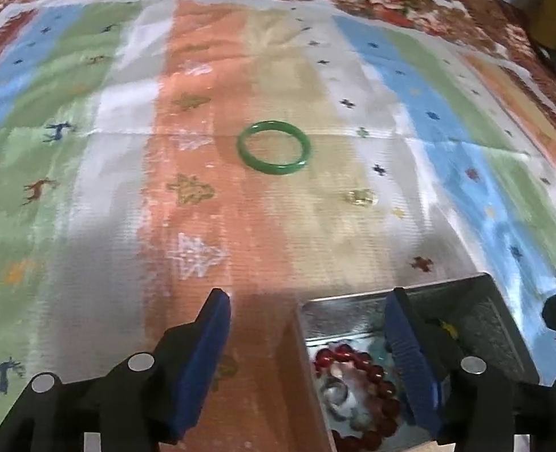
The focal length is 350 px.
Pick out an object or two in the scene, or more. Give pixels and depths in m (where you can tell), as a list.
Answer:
- red bead bracelet [361, 362]
- metal tin [347, 311]: 0.200 m
- small gold ring [359, 195]
- green bangle [275, 147]
- striped bedspread [73, 177]: 0.272 m

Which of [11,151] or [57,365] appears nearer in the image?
[57,365]

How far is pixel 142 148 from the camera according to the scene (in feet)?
1.028

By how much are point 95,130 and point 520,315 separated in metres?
0.464

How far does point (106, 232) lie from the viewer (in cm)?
24.8

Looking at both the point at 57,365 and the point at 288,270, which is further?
the point at 288,270

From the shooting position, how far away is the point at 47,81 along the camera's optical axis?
1.141 ft

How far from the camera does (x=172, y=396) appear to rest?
0.233 feet

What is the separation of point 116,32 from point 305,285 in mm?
474

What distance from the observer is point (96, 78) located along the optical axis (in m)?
0.366

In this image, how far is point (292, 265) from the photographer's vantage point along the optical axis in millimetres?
268

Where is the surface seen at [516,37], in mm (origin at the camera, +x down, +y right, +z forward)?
(-634, 794, 848)

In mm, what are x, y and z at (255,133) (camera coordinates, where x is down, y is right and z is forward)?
(-97, -24, 359)

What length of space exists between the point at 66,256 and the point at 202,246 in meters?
0.107

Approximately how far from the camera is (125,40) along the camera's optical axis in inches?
16.87

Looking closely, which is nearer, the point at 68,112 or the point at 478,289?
the point at 478,289

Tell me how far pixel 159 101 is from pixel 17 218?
20.2cm

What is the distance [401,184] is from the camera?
0.352m
